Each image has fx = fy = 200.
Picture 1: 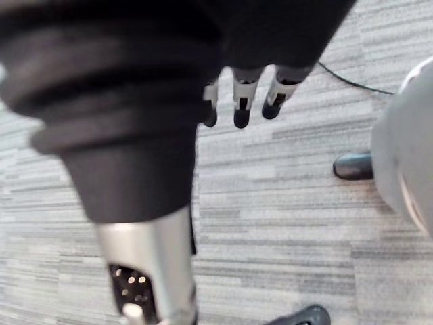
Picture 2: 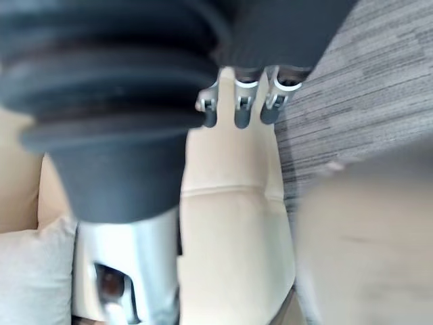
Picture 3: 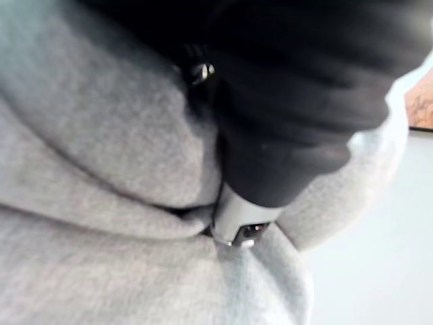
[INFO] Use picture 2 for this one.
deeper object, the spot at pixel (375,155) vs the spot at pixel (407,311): The spot at pixel (375,155)
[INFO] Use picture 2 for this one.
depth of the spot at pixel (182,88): 0.05 m
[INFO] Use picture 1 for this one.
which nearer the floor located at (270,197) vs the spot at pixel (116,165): The spot at pixel (116,165)
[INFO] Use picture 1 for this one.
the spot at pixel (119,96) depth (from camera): 0.04 m
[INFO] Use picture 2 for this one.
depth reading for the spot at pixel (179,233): 0.06 m
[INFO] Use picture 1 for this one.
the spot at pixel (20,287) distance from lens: 0.79 m
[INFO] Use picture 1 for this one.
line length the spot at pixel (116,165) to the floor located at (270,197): 0.55 m
